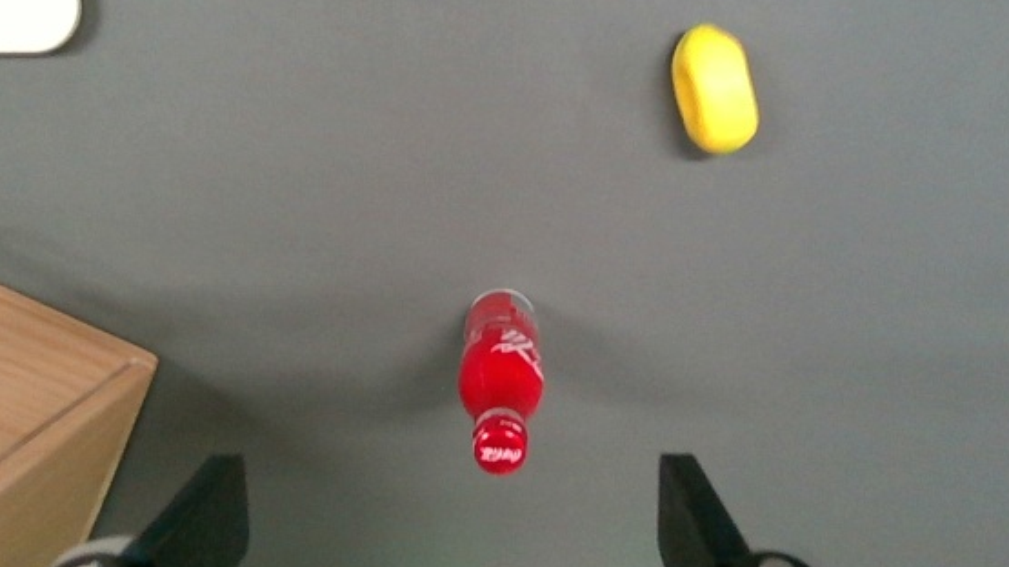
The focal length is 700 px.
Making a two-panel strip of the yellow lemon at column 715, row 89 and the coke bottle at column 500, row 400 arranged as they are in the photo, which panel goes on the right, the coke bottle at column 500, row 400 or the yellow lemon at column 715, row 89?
the yellow lemon
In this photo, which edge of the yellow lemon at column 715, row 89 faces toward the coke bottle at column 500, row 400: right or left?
left
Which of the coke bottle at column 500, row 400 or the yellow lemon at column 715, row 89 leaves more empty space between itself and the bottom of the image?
the yellow lemon
